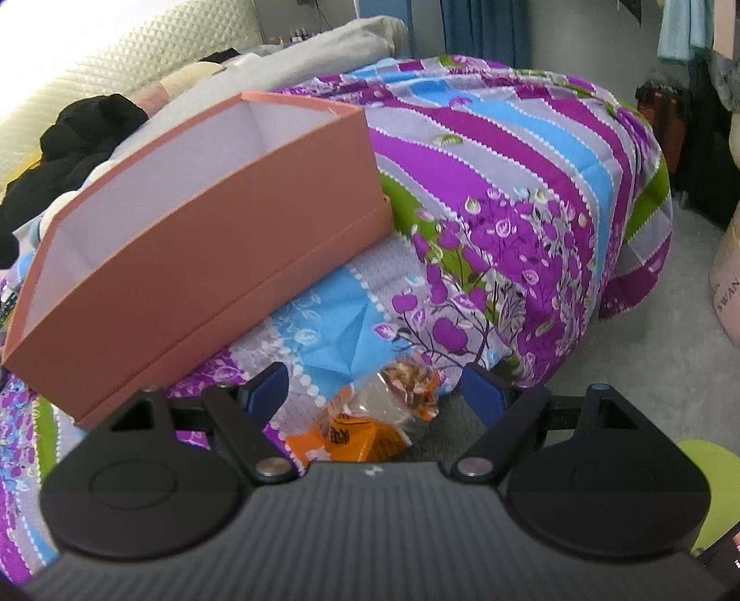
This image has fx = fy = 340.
which nearer pixel (x=577, y=83) vs pixel (x=284, y=187) ... Pixel (x=284, y=187).
farther-by pixel (x=317, y=211) vs pixel (x=256, y=515) ... 20.2 cm.
pixel (x=249, y=229) depth from viewpoint ... 21.7 cm.
pixel (x=275, y=336) depth (from camera) ... 24.6 cm.
pixel (x=332, y=392) / pixel (x=284, y=187) distance ... 14.0 cm.
pixel (x=332, y=392) range from camera ... 22.0 cm.
